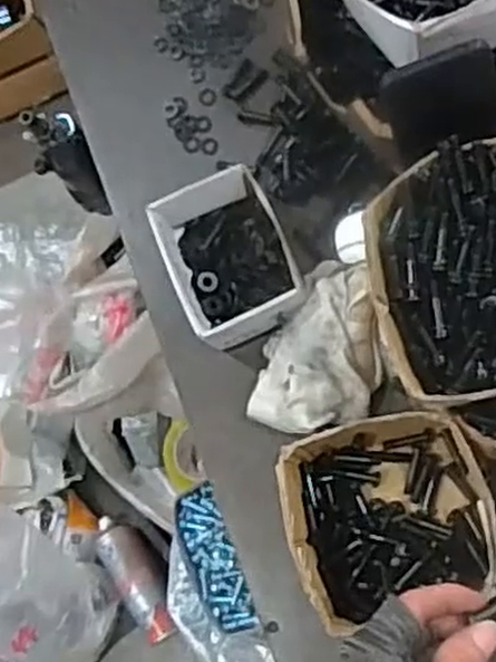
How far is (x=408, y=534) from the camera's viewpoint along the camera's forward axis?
0.619 m

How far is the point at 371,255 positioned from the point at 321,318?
0.115 meters

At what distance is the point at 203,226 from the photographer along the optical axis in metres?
0.713

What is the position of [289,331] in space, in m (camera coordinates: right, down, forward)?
(0.035, 0.001, 0.655)

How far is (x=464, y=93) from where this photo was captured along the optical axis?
0.561 m

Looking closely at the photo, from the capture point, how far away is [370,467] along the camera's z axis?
63.5 centimetres

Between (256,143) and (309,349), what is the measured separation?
0.665ft

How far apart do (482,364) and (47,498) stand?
95.7 centimetres

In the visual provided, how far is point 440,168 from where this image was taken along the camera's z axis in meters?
0.528

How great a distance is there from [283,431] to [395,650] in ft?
0.831

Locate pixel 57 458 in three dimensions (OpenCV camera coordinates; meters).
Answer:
(-0.286, 0.199, 1.348)

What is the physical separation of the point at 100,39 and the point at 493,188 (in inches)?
16.88

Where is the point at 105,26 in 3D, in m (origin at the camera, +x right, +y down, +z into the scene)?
(-0.123, -0.274, 0.791)

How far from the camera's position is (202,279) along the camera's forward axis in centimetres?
69.3

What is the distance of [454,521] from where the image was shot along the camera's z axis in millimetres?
621

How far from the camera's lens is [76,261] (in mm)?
1247

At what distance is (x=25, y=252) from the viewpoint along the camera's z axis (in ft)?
4.819
